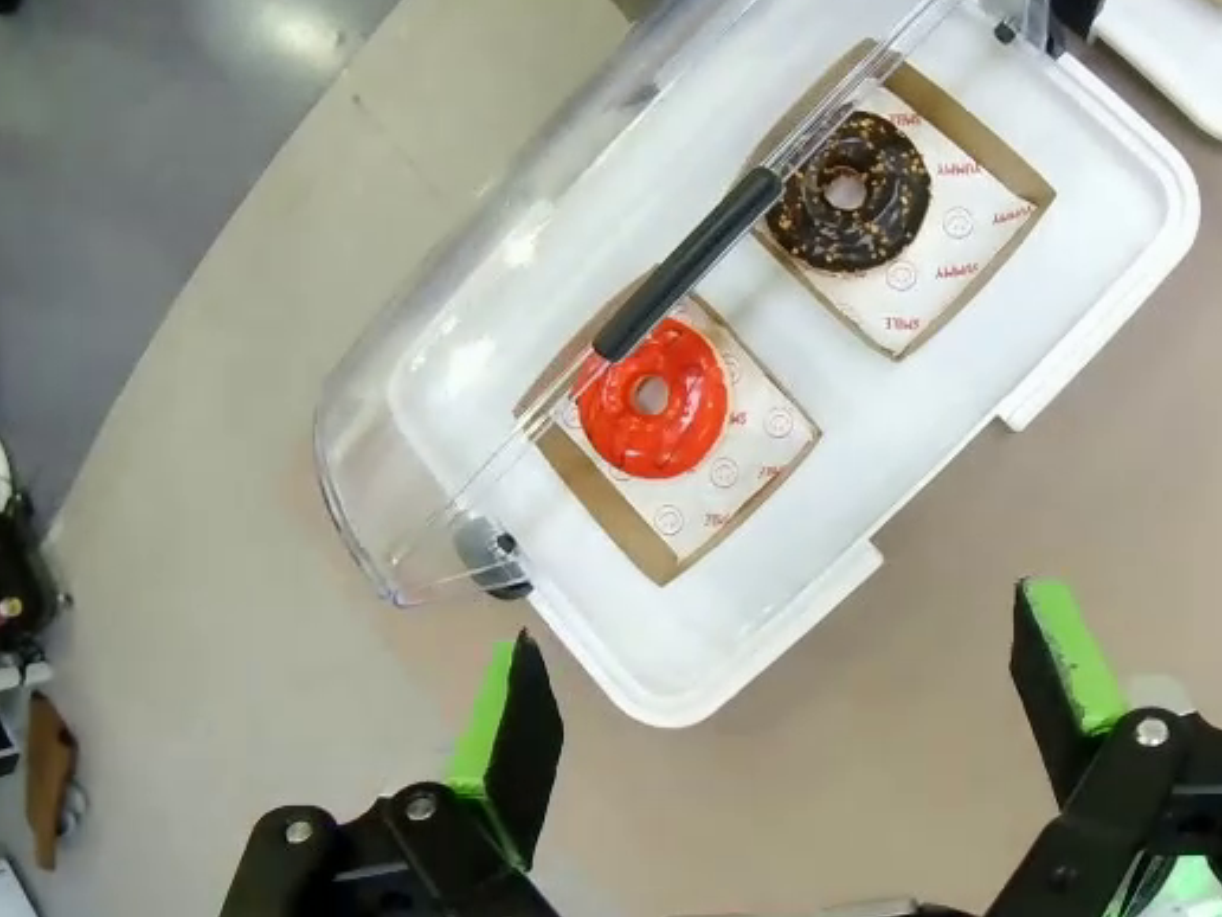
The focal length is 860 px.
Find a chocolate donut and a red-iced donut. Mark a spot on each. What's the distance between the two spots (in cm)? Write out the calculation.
Chocolate donut: pixel (846, 240), depth: about 47.4 cm
Red-iced donut: pixel (657, 441), depth: about 47.2 cm
Difference across the image: about 15.5 cm
Depth difference = 47.4 - 47.2 = 0.2 cm
Total distance = sqrt(difference across the image^2 + depth difference^2) = sqrt(15.5^2 + 0.2^2) = 15.5 cm
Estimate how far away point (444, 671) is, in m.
0.511
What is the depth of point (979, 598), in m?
0.465
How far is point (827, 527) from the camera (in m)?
0.465
